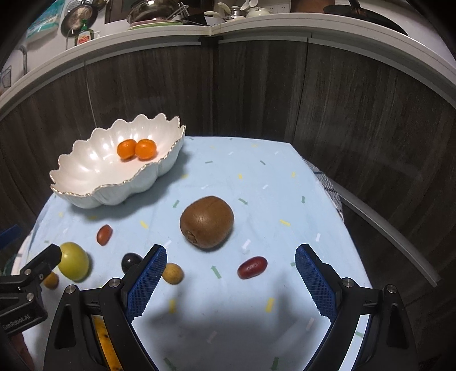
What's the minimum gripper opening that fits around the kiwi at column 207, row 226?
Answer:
About 5.9cm.
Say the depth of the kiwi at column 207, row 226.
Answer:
About 17.2cm.
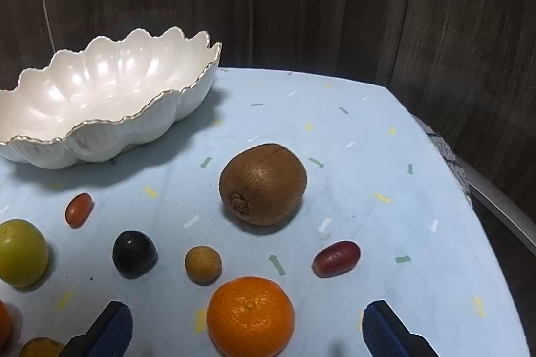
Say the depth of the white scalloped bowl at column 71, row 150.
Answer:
About 20.3cm.
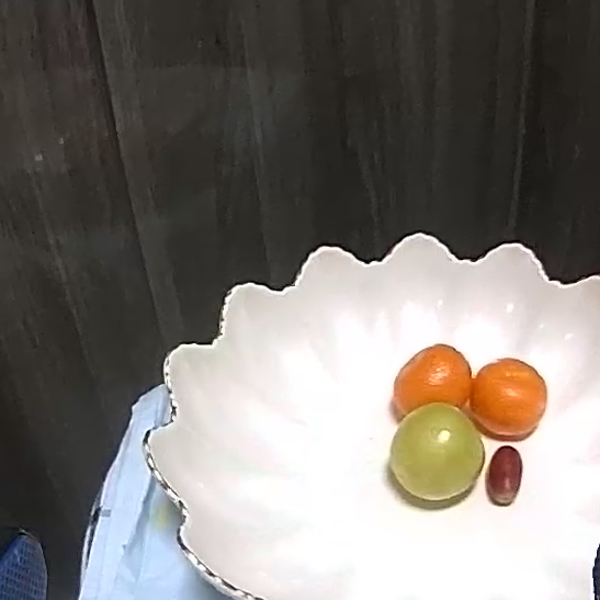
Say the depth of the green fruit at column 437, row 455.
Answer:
About 31.8cm.
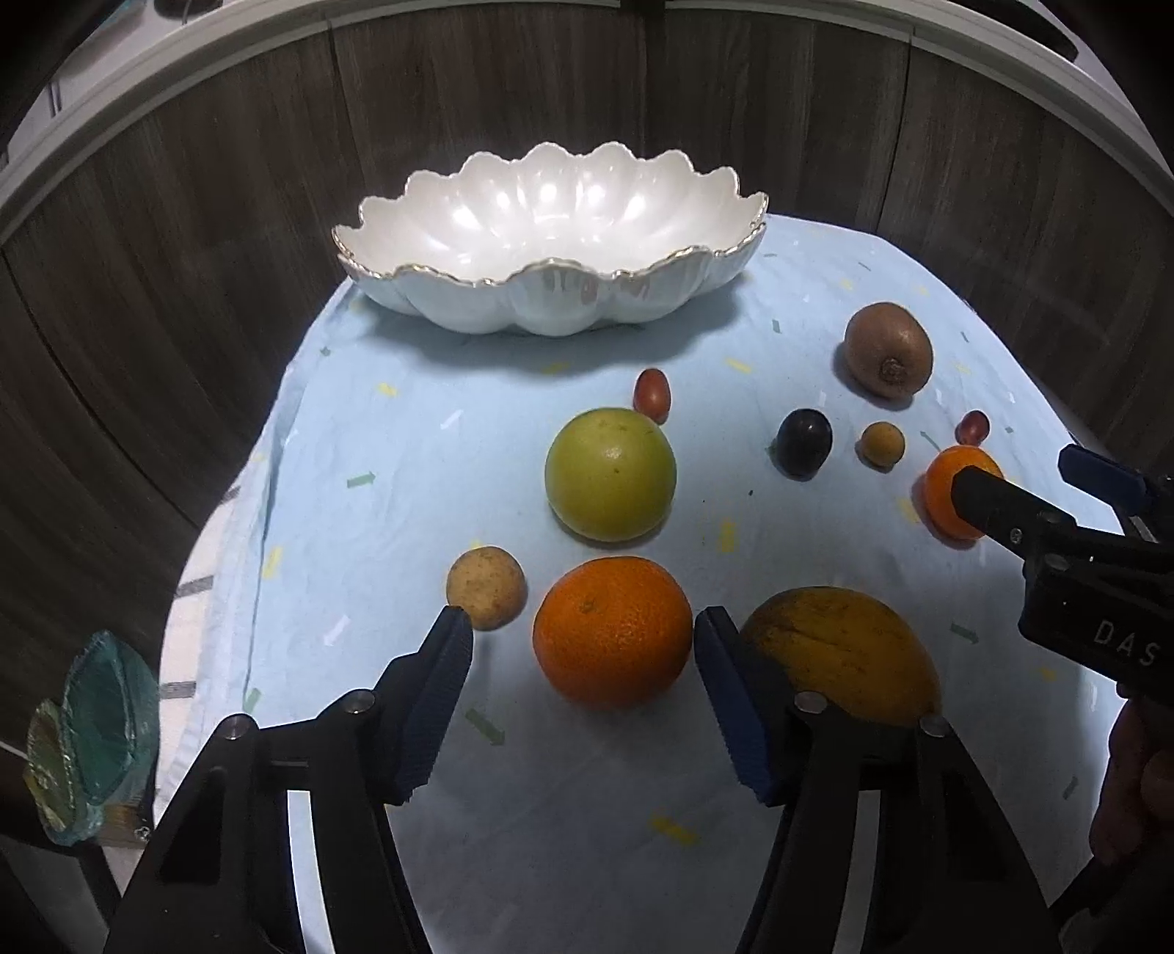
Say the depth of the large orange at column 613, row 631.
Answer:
About 11.0cm.
